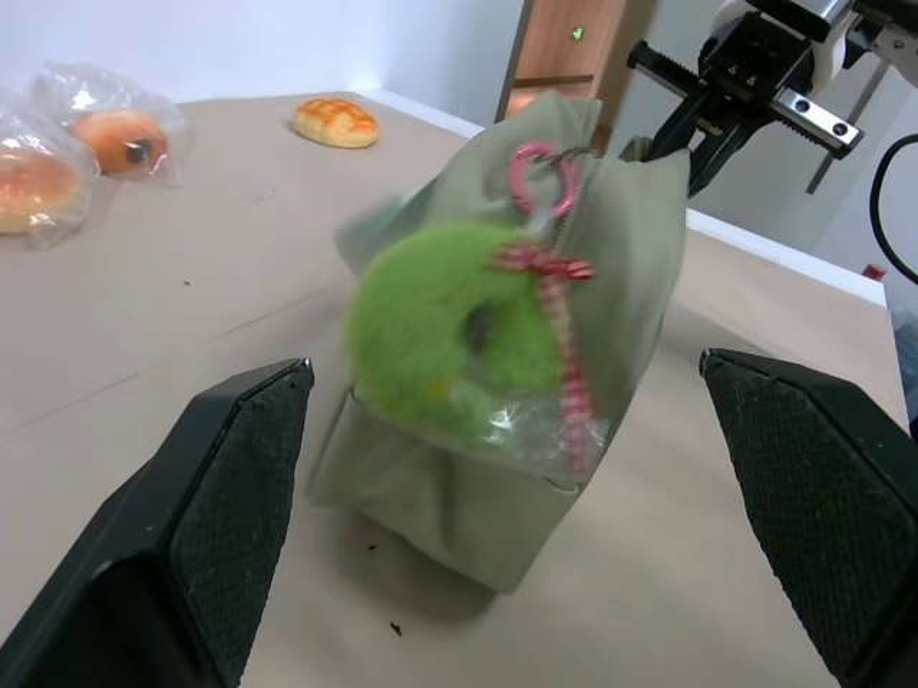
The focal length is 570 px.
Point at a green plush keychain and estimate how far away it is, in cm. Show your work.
Position in the image: (445, 330)
Opposite edges: (347, 327), (566, 307)
Size in pixels = sqrt((566 - 347)**2 + (327 - 307)**2) = 220 px
True size ~ 5.6 cm
Depth = focal length * true size / size in pixels = 570 * 5.6 / 220 = 14.5 cm
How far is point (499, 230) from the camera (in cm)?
14.8
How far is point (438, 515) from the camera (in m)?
0.192
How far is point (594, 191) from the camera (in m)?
0.158
